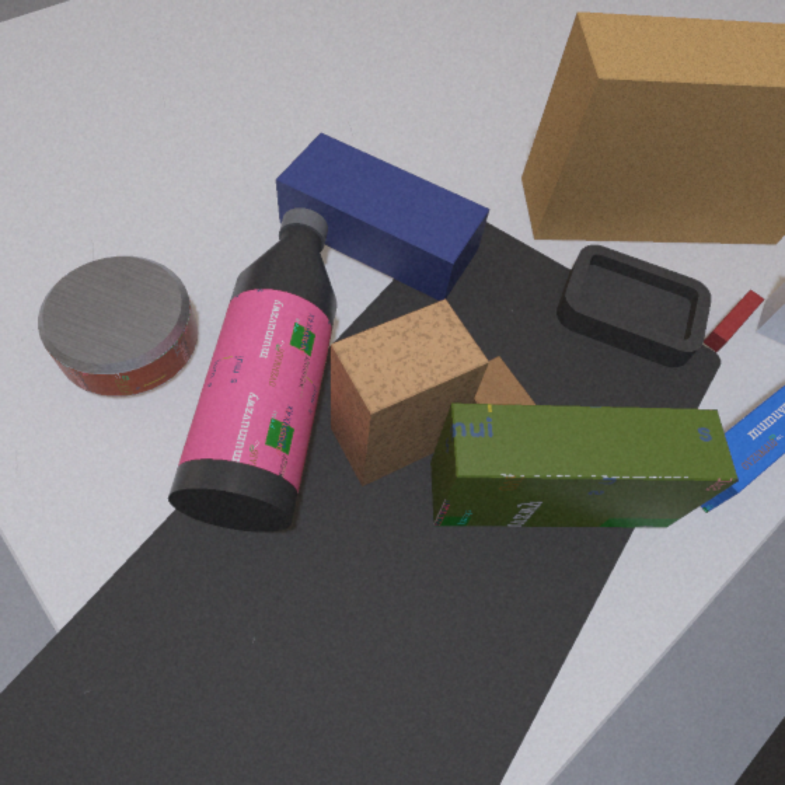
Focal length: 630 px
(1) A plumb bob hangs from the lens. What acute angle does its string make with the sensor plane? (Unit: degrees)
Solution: 61 degrees
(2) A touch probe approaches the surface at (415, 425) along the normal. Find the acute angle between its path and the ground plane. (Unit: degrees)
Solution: 0 degrees
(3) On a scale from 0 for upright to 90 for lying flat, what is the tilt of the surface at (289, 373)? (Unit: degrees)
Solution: 56 degrees
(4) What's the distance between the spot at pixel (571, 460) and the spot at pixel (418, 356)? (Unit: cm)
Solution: 8.7 centimeters
